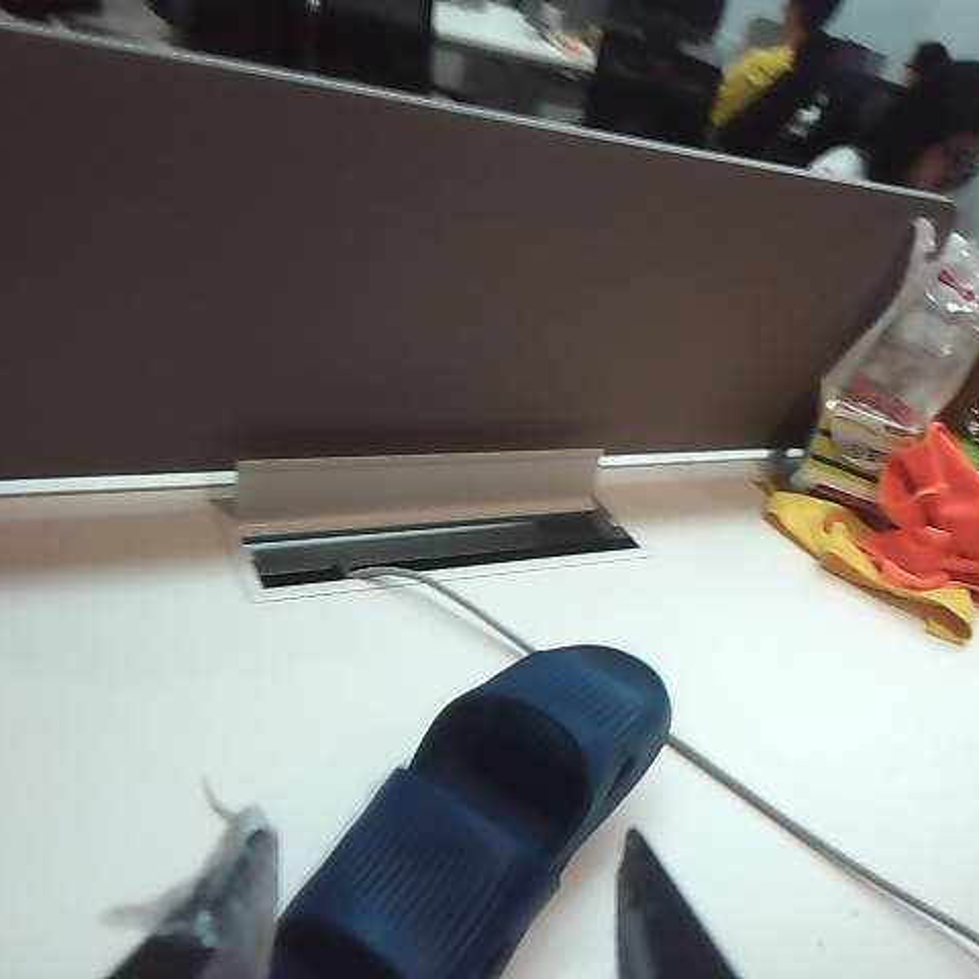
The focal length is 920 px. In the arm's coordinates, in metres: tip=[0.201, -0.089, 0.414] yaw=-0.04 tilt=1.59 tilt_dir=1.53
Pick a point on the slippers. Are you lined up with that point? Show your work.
Slippers: pixel (476, 814)
Where the gripper would land if lowered vertically: below the picture
Gap right in the picture: about 0.041 m
Gap up in the picture: about 0.288 m
Picture right, in the arm's axes = (cos(yaw), sin(yaw)) = (cos(-0.04), sin(-0.04)) = (0.999, -0.040)
Picture up, in the arm's axes = (-sin(yaw), cos(yaw)) = (0.040, 0.999)
Move = gap right * picture right + gap up * picture up = 0.041 * (0.999, -0.040) + 0.288 * (0.040, 0.999) = (0.052, 0.286) m
New position = tip + move = (0.201, -0.089) + (0.052, 0.286) = (0.253, 0.197) m
Length of the move = sqrt(0.052^2 + 0.286^2) = 0.291 m
Lined up (within 0.02 m)? 0.291 >= 0.02, so no
